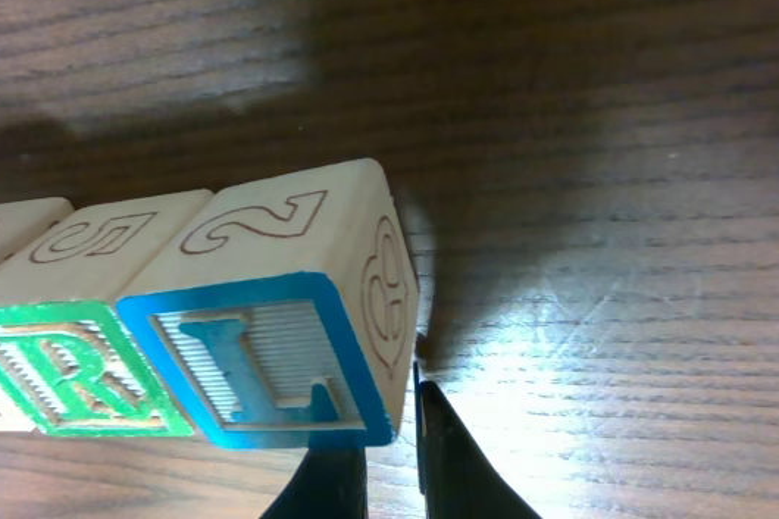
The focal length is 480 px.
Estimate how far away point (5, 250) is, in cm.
7.6
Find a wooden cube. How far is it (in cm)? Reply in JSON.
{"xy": [268, 308], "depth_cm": 5.4}
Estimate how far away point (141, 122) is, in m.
0.077
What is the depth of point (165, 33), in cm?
6.9
